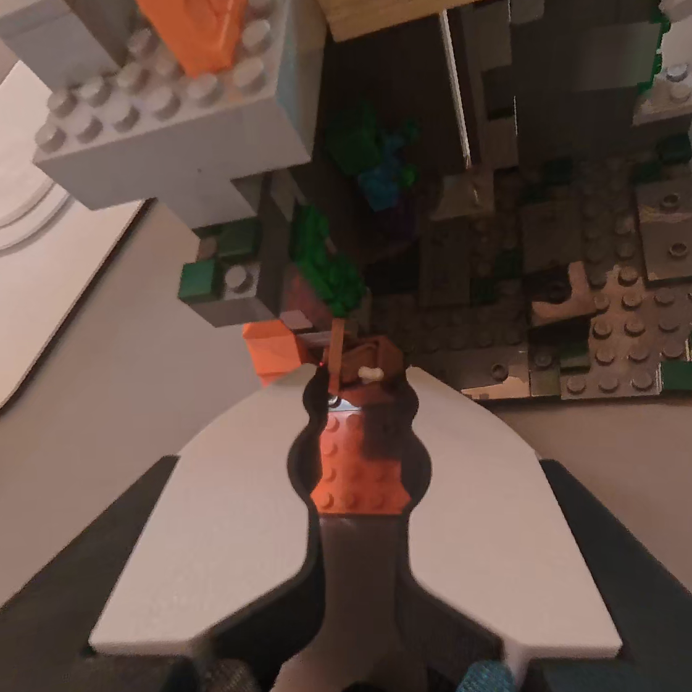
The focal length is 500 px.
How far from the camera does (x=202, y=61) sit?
0.08m

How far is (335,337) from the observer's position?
0.14m

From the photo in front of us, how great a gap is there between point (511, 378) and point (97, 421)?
155mm

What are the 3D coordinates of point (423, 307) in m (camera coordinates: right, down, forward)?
(0.025, -0.011, 0.160)

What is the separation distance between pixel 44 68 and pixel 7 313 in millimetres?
175

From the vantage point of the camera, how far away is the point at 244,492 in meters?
0.08

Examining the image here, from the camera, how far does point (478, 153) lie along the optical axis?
16.8cm

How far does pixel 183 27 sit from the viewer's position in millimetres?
80

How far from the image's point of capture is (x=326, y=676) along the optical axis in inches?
4.97

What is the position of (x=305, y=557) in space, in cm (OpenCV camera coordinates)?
(-0.6, 3.2, 7.1)

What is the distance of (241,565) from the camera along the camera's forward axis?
0.228ft

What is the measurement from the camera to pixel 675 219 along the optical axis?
0.14 meters

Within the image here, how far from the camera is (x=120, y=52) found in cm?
9.5

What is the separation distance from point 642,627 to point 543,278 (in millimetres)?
106

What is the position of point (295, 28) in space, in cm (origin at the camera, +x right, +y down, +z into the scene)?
(-0.8, -5.0, 8.9)
